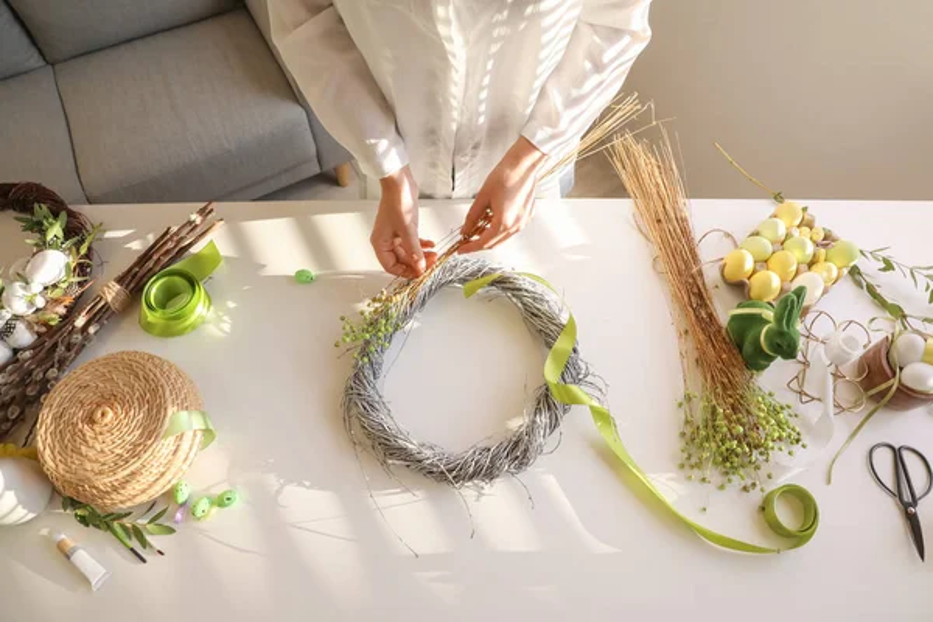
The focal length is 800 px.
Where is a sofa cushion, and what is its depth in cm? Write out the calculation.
Location: (184, 115)
Endpoints: (69, 122), (299, 106)
Span in the image = √((299 − 69)² + (122 − 106)²) = 231 px
Physical span ≈ 51.7 cm
Distance = focal length × physical span / span in the image = 800 × 51.7 / 231 = 179.0 cm
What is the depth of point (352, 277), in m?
1.203
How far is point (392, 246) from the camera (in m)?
1.128
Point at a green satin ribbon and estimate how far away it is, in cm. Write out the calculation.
Location: (635, 468)
Endpoints: (464, 291), (800, 546)
Span in the image = √((800 − 464)² + (546 − 291)²) = 422 px
Physical span ≈ 55.8 cm
Distance = focal length × physical span / span in the image = 800 × 55.8 / 422 = 105.8 cm
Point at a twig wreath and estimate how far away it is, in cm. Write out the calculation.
Location: (478, 456)
Endpoints: (375, 453), (562, 304)
Span in the image = √((562 − 375)² + (453 − 304)²) = 239 px
Physical span ≈ 31.9 cm
Distance = focal length × physical span / span in the image = 800 × 31.9 / 239 = 106.8 cm
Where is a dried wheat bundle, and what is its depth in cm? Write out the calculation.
Location: (706, 347)
Endpoints: (632, 136), (753, 487)
Span in the image = √((753 − 632)² + (487 − 136)²) = 371 px
Physical span ≈ 51.9 cm
Distance = focal length × physical span / span in the image = 800 × 51.9 / 371 = 111.9 cm
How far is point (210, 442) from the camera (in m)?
1.077
